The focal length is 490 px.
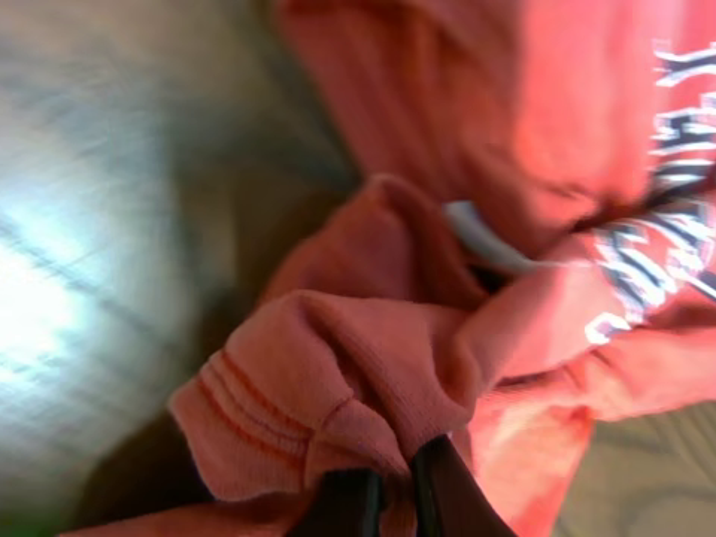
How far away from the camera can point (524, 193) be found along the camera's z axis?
0.564 feet

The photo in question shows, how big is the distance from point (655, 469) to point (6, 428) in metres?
0.300

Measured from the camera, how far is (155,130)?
5.40 inches

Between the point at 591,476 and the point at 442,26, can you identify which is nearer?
the point at 442,26

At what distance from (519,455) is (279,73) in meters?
0.181

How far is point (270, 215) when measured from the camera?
0.504 ft

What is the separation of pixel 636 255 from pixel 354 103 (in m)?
0.119

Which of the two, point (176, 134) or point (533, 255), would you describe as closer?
point (176, 134)

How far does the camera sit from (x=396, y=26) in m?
0.148

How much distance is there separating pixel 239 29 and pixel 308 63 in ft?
0.068

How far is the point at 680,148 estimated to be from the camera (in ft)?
0.641

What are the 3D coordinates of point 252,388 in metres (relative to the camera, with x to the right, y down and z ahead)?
(-0.021, 0.024, 0.098)

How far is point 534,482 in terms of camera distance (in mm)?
215

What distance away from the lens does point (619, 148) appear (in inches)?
7.22

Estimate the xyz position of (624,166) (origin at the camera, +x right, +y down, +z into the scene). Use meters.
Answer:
(0.108, -0.041, 0.187)

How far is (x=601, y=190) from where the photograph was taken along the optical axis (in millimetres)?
188
